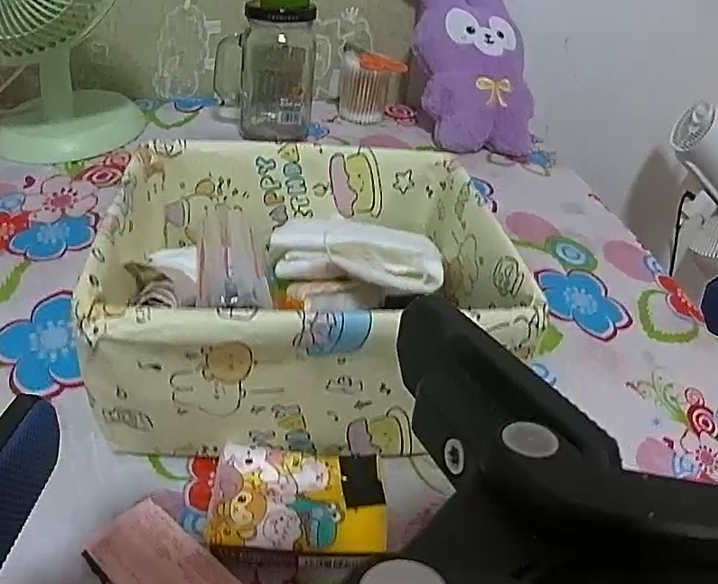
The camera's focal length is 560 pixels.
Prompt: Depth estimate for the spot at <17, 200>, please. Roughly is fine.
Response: 40cm.

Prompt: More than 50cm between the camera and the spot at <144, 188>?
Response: No.

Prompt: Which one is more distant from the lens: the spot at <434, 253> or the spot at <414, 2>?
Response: The spot at <414, 2>.

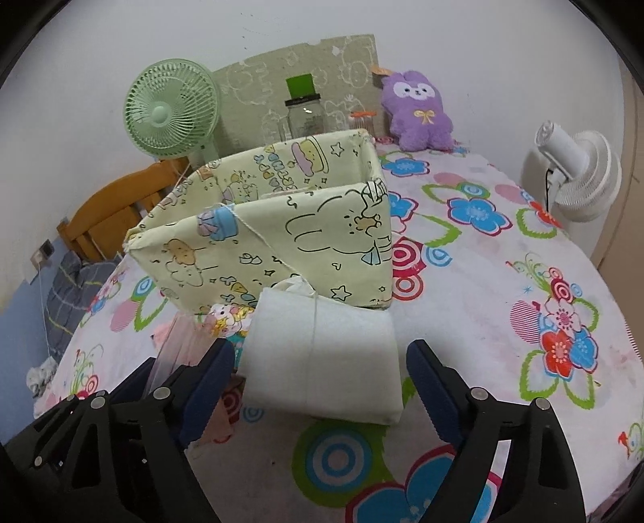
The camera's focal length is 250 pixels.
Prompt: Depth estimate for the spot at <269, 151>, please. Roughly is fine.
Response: 24cm.

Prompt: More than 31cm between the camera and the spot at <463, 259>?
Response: No.

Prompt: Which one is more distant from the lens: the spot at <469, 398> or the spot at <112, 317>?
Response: The spot at <112, 317>.

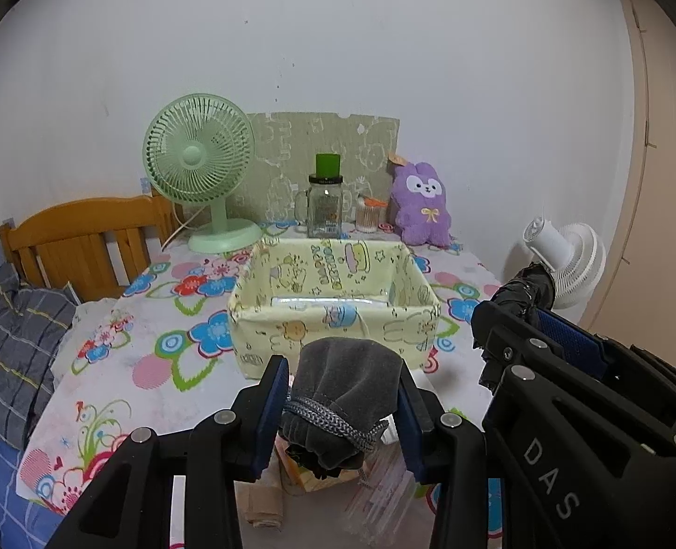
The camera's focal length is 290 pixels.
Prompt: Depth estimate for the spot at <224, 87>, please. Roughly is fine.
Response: 54cm.

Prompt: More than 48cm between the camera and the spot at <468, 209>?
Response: Yes.

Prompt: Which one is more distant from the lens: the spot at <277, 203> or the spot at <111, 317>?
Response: The spot at <277, 203>.

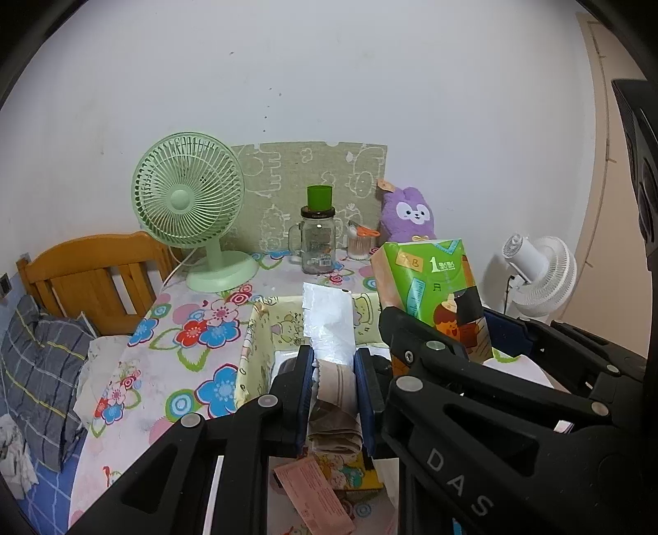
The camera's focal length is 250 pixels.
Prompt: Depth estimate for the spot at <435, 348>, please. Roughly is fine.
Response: 8cm.

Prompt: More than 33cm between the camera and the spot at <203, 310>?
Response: Yes.

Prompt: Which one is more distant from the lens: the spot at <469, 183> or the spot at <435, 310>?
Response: The spot at <469, 183>.

